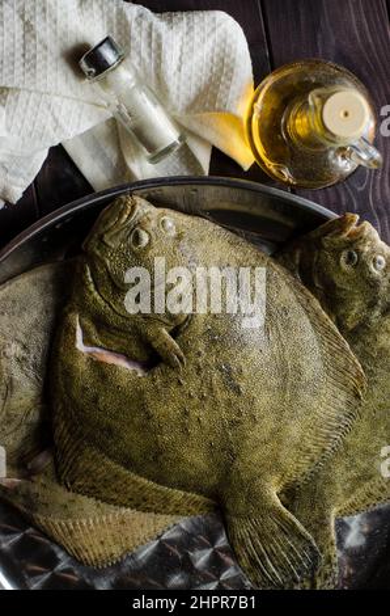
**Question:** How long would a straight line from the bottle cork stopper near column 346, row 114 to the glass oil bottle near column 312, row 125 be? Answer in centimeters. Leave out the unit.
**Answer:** 3.8

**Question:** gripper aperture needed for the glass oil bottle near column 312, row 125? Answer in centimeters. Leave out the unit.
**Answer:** 10.3

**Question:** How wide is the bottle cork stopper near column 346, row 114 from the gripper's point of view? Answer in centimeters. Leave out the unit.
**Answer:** 3.3

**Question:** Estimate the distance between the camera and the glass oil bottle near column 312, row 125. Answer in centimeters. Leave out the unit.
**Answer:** 97.0

